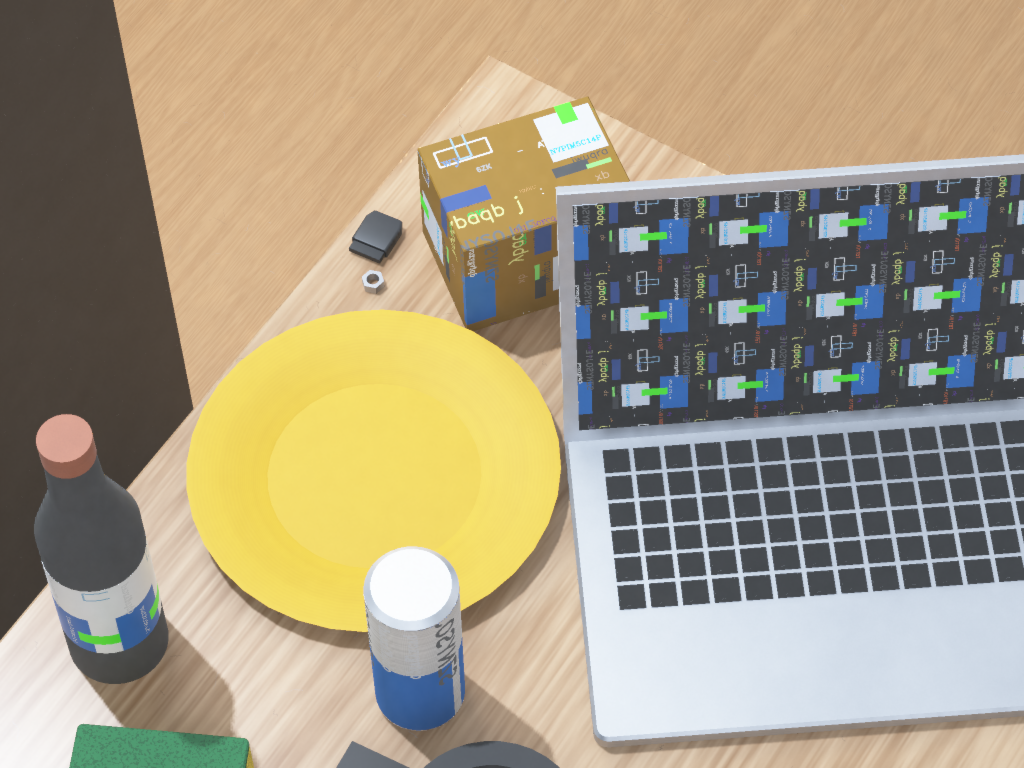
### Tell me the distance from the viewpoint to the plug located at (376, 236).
Roughly 1.91 m.

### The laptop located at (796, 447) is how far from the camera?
About 1.81 m from the camera.

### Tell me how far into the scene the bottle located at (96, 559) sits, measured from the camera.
Approximately 1.62 m.

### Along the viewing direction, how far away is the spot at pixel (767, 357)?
Roughly 1.78 m from the viewpoint.

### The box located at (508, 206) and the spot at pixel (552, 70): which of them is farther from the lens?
The spot at pixel (552, 70) is further.

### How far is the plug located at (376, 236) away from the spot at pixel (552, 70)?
Just about 1.22 m.

